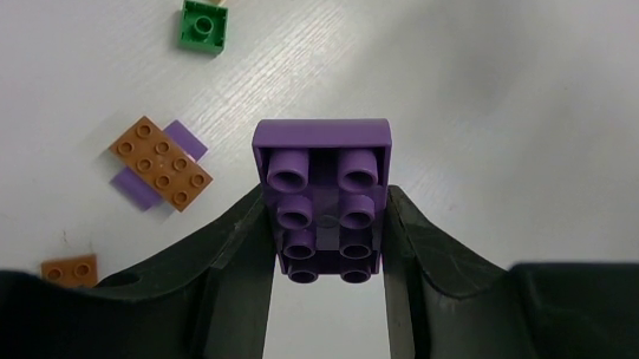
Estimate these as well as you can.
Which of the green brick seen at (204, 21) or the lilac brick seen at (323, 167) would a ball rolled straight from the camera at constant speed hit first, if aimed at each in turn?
The lilac brick.
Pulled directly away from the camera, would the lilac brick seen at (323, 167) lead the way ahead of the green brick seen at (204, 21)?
No.
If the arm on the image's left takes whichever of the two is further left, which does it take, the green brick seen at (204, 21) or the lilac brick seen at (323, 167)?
The green brick.
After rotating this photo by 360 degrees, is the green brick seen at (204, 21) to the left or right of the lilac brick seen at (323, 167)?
Left.
